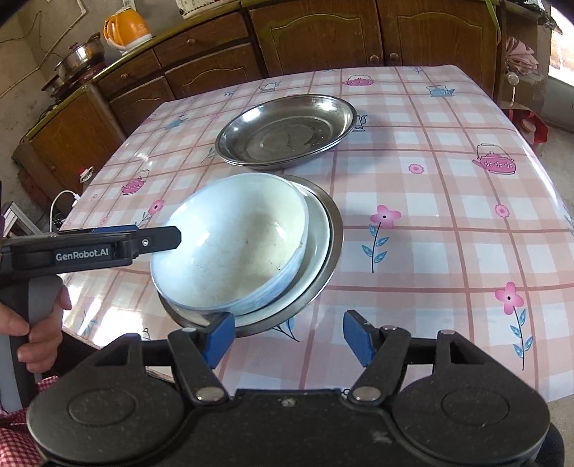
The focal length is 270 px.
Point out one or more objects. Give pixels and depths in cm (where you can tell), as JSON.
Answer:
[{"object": "white dish", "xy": [316, 236], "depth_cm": 19.1}, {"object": "glossy pink checked cloth", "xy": [430, 215], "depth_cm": 24.6}, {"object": "orange kettle", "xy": [125, 28]}, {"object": "steel pot", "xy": [81, 55]}, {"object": "white bowl", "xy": [233, 240], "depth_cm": 24.0}, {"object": "steel plate", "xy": [333, 230], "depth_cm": 19.9}]

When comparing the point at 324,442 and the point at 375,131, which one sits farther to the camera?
the point at 375,131

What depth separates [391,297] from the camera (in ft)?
0.691

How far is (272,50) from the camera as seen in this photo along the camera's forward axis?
65.2 cm

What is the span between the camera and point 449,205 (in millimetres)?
246

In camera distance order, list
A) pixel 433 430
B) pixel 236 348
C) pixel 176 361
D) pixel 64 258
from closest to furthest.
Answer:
pixel 433 430 < pixel 176 361 < pixel 64 258 < pixel 236 348

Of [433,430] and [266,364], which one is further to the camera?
[266,364]

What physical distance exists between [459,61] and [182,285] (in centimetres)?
88.7

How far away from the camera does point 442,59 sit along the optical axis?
53.0 cm

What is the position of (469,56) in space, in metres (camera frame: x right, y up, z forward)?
(0.531, 0.572, 0.483)

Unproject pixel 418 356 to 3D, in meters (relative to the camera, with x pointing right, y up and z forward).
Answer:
(0.047, -0.037, 0.082)

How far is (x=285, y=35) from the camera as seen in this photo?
1.980ft

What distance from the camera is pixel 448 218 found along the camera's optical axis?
238mm

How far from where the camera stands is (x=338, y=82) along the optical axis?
0.487m

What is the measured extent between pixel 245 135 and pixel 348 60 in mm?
505

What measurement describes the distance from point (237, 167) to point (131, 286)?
0.723ft

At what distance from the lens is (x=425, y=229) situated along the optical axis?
0.782 feet

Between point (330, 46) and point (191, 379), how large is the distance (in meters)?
0.850
